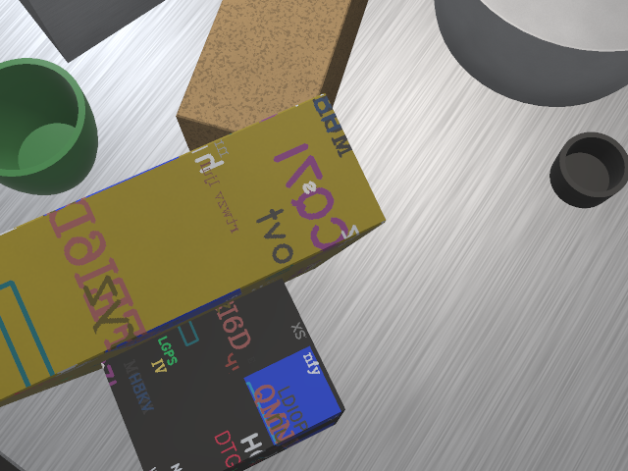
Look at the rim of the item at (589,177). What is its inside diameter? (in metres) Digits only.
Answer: 0.033
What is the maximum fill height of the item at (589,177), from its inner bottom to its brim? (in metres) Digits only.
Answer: 0.019
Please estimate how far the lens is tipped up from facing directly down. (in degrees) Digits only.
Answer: 17
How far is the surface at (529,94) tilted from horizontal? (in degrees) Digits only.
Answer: 79
